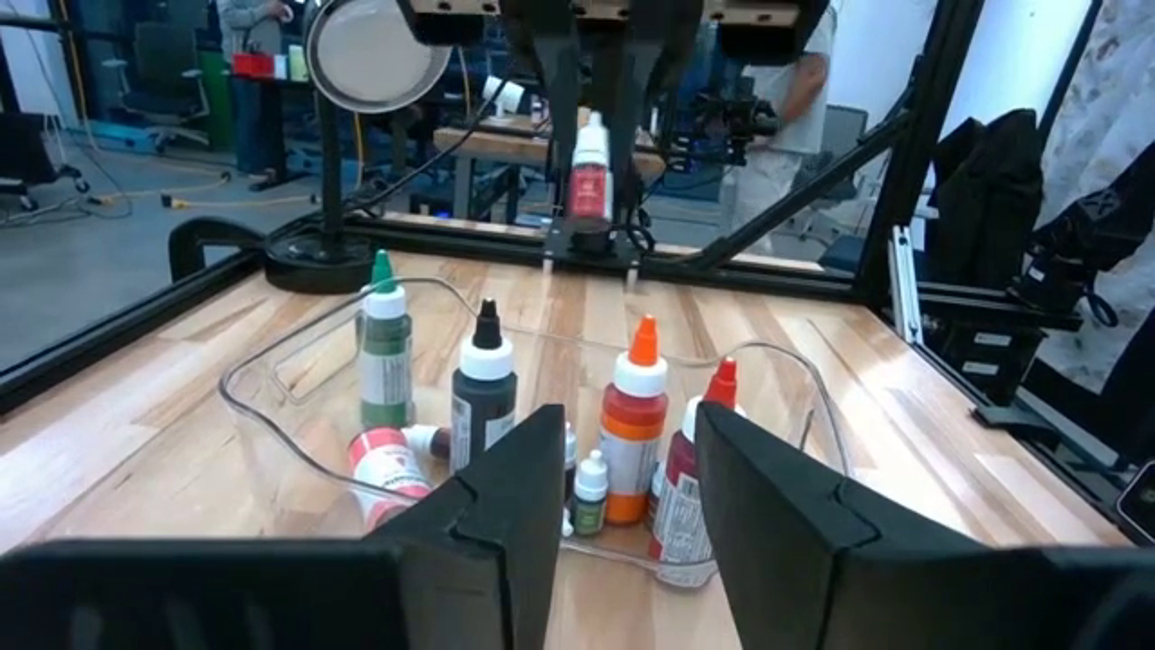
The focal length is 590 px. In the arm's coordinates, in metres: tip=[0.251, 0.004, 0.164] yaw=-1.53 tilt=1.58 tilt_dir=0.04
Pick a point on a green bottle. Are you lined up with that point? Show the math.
Green bottle: pixel (387, 324)
Where the gripper would land if lowered vertically: below the image
Offset right in the image ≈ -0.125 m
Offset up in the image ≈ 0.246 m
Image right, in the arm's axes = (cos(yaw), sin(yaw)) = (cos(-1.53), sin(-1.53)) = (0.041, -0.999)
Image up, in the arm's axes = (-sin(yaw), cos(yaw)) = (0.999, 0.041)
Move = offset right · image right + offset up · image up = -0.125 · (0.041, -0.999) + 0.246 · (0.999, 0.041) = (0.241, 0.135) m
Target = tip + move = (0.251, 0.004) + (0.241, 0.135) = (0.492, 0.139) m
Length of the move = √(0.241² + 0.135²) = 0.276 m
Lined up (within 0.02 m)? 0.276 ≥ 0.02, so no
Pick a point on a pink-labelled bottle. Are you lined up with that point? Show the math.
Pink-labelled bottle: pixel (679, 542)
Where the gripper would land if lowered vertically: below the image
Offset right in the image ≈ 0.054 m
Offset up in the image ≈ 0.146 m
Image right, in the arm's axes = (cos(yaw), sin(yaw)) = (cos(-1.53), sin(-1.53)) = (0.041, -0.999)
Image up, in the arm's axes = (-sin(yaw), cos(yaw)) = (0.999, 0.041)
Move = offset right · image right + offset up · image up = 0.054 · (0.041, -0.999) + 0.146 · (0.999, 0.041) = (0.148, -0.048) m
Target = tip + move = (0.251, 0.004) + (0.148, -0.048) = (0.399, -0.044) m
Length of the move = √(0.148² + (-0.048)²) = 0.156 m
Lined up (within 0.02 m)? 0.156 ≥ 0.02, so no
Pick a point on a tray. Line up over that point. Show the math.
Tray: pixel (291, 394)
Where the gripper would land if lowered vertically: below the image
Offset right in the image ≈ -0.206 m
Offset up in the image ≈ 0.287 m
Image right, in the arm's axes = (cos(yaw), sin(yaw)) = (cos(-1.53), sin(-1.53)) = (0.041, -0.999)
Image up, in the arm's axes = (-sin(yaw), cos(yaw)) = (0.999, 0.041)
Move = offset right · image right + offset up · image up = -0.206 · (0.041, -0.999) + 0.287 · (0.999, 0.041) = (0.278, 0.218) m
Target = tip + move = (0.251, 0.004) + (0.278, 0.218) = (0.529, 0.222) m
Length of the move = √(0.278² + 0.218²) = 0.353 m
Lined up before moving (within 0.02 m)? 0.353 ≥ 0.02, so no
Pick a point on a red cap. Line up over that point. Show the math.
Red cap: pixel (724, 381)
Where the gripper would land if lowered vertically: below the image
Offset right in the image ≈ 0.060 m
Offset up in the image ≈ 0.148 m
Image right, in the arm's axes = (cos(yaw), sin(yaw)) = (cos(-1.53), sin(-1.53)) = (0.041, -0.999)
Image up, in the arm's axes = (-sin(yaw), cos(yaw)) = (0.999, 0.041)
Move = offset right · image right + offset up · image up = 0.060 · (0.041, -0.999) + 0.148 · (0.999, 0.041) = (0.150, -0.054) m
Target = tip + move = (0.251, 0.004) + (0.150, -0.054) = (0.401, -0.050) m
Length of the move = √(0.150² + (-0.054)²) = 0.159 m
Lined up before moving (within 0.02 m)? 0.159 ≥ 0.02, so no
